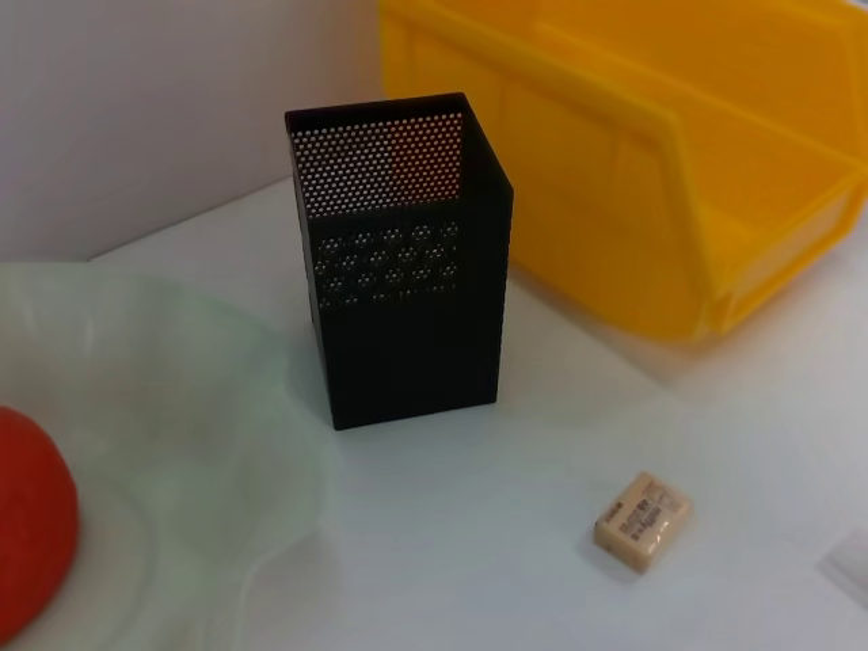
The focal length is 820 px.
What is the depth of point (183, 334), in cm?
32.2
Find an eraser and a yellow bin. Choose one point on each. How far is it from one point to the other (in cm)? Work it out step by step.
Eraser: pixel (640, 525), depth ≈ 29.6 cm
Yellow bin: pixel (680, 141), depth ≈ 29.5 cm
Difference across the image ≈ 13.7 cm
Depth difference = 29.6 − 29.5 = 0.1 cm
Total distance = √(difference across the image² + depth difference²) = √(13.7² + 0.1²) = 13.7 cm
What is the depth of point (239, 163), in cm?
44.9
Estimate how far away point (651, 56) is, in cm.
43.6
